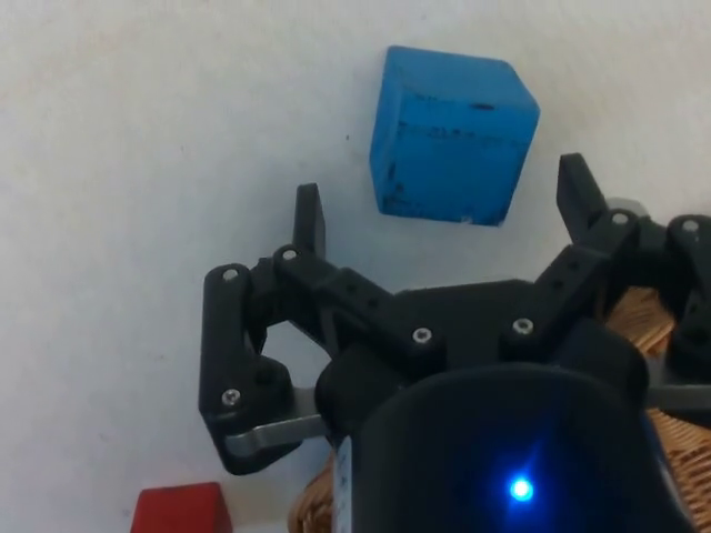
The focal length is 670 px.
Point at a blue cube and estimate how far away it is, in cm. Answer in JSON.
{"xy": [458, 116], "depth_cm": 23.3}
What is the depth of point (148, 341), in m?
0.35
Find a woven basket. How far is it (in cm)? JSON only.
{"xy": [640, 319], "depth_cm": 29.8}
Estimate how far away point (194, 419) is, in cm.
38.6
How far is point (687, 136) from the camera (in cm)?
29.9
